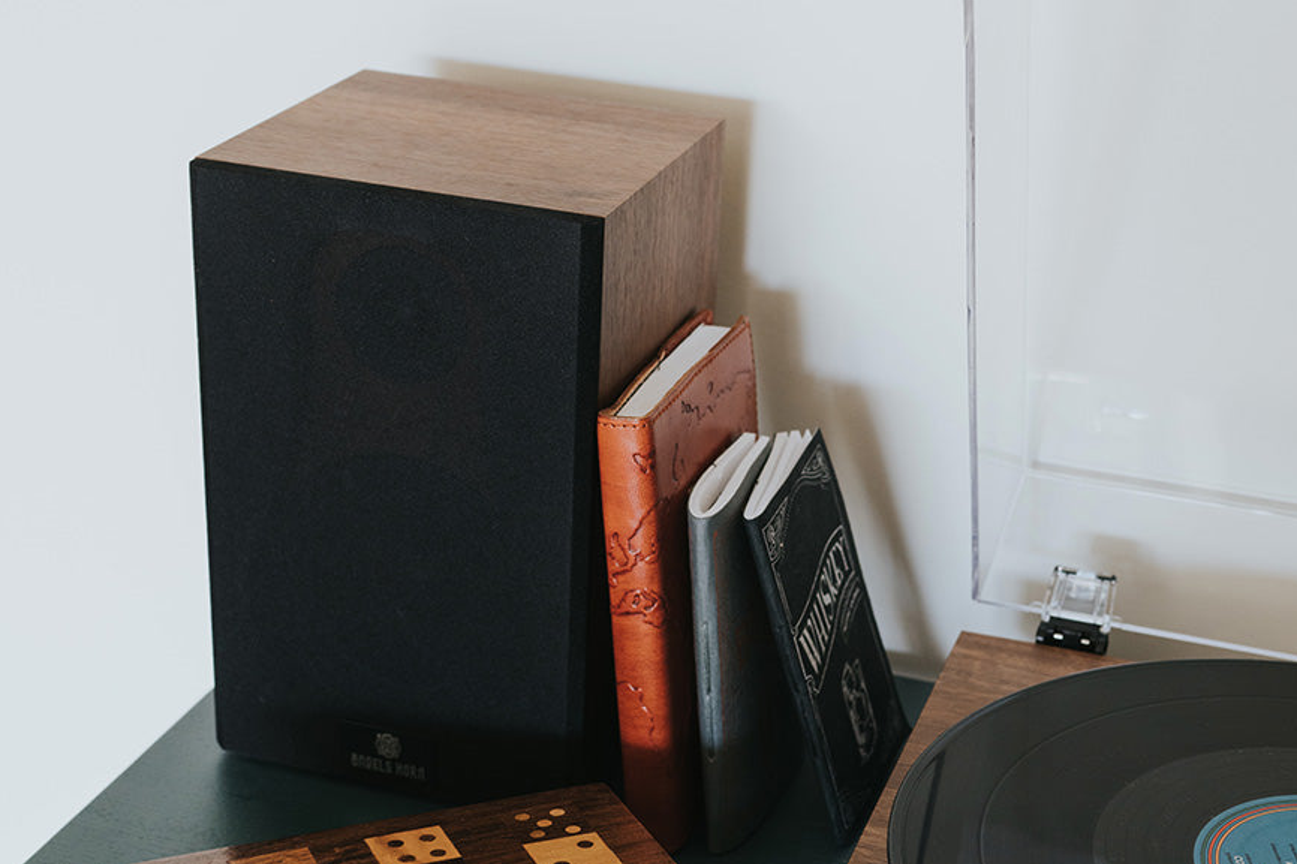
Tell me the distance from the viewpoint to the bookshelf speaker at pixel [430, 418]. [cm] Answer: About 94.3 cm.
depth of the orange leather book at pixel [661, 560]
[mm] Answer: The depth is 946 mm.
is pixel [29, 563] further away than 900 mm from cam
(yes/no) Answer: yes
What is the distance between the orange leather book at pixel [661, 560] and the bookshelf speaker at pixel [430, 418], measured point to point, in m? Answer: 0.096 m
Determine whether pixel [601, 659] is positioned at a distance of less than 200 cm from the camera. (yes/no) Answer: yes
